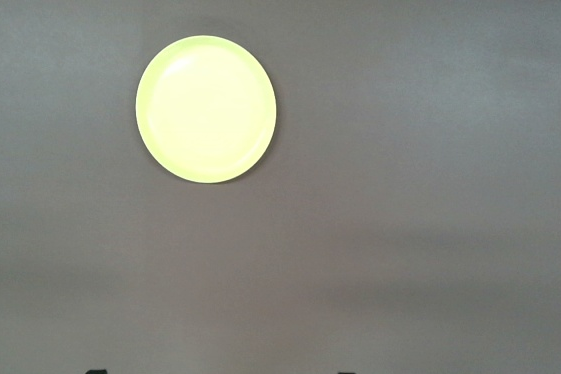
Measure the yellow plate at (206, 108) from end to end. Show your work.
Physical size ~ 18.7 cm
Edge pixels: (154, 57), (257, 160)
Size in pixels = sqrt((257 - 154)**2 + (160 - 57)**2) = 146 px
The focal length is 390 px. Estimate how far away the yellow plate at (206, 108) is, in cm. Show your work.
Distance from the camera = focal length * physical size / size in pixels = 390 * 18.7 / 146 = 50.0 cm
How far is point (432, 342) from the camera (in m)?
0.619
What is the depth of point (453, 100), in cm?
51.7
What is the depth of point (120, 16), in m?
0.493
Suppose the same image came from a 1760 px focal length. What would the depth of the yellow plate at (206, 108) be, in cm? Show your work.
Distance from the camera = focal length * physical size / size in pixels = 1760 * 18.7 / 146 = 225.4 cm
